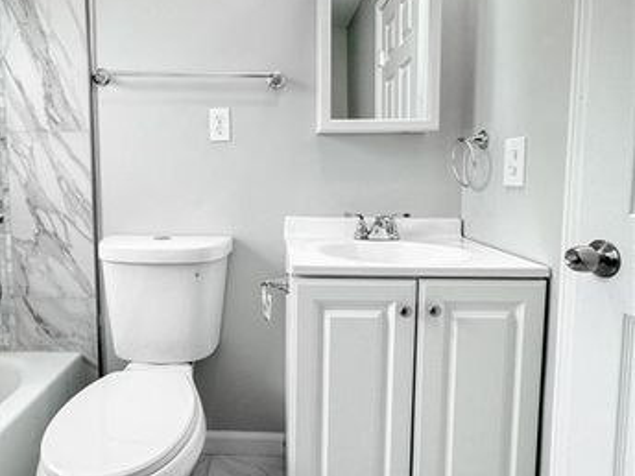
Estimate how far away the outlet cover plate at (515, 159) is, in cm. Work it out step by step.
Edges: (515, 136), (514, 188)
Actual size ≈ 13.7 cm
Apparent size = √((515 - 514)² + (188 - 136)²) = 52 px
Focal length ≈ 450 px
Distance from the camera = focal length · actual size / apparent size = 450 · 13.7 / 52 = 118.6 cm
